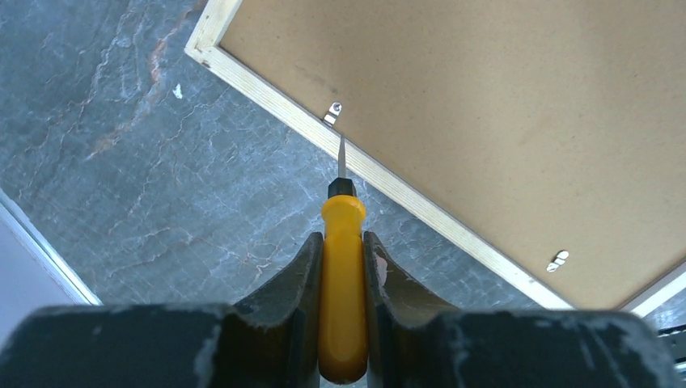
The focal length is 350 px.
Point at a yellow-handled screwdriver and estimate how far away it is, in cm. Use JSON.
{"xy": [341, 305], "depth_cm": 10.2}
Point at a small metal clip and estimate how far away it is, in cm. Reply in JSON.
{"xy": [334, 109], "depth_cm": 25.3}
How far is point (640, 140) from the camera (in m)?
0.26
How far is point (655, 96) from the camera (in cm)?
24.6
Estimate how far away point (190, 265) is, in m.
0.32
